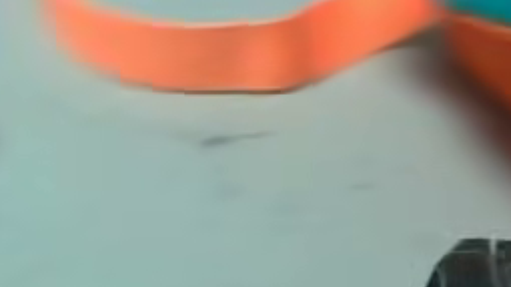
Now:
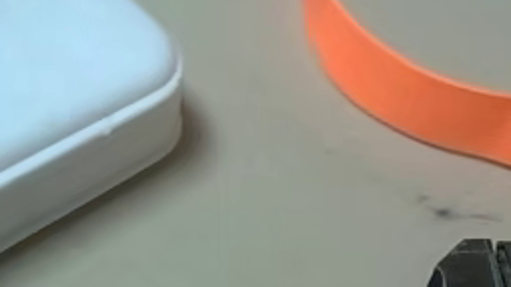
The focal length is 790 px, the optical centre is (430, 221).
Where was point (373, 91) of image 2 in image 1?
[120, 60]
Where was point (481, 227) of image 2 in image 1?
[250, 142]
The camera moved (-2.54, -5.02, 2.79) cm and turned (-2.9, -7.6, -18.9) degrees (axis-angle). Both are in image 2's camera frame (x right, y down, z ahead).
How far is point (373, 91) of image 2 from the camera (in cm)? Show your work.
In image 1: (120, 60)
Lens distortion: small
With the camera's turn undone = (120, 60) rotated by (2.9, 7.6, 18.9) degrees = (303, -48)
Parallax in y = -48 − 91 = -139 px
Pixels from centre = -48 − 221 = -269 px
Depth = (focal length × move down − pixels from centre × move ahead) / parallax = (790 × (-5.02) − (-269) × 2.79) / (-139) = (-3965.8 − (-750.51)) / (-139) = -3215.29 / (-139) = 23.1 cm
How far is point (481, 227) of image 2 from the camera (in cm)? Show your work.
In image 1: (250, 142)
Lens distortion: small
With the camera's turn undone = (250, 142) rotated by (2.9, 7.6, 18.9) degrees = (396, 67)
Parallax in y = 67 − 227 = -160 px
Pixels from centre = 67 − 221 = -154 px
Depth = (focal length × move down − pixels from centre × move ahead) / parallax = (790 × (-5.02) − (-154) × 2.79) / (-160) = (-3965.8 − (-429.66)) / (-160) = -3536.14 / (-160) = 22.1 cm
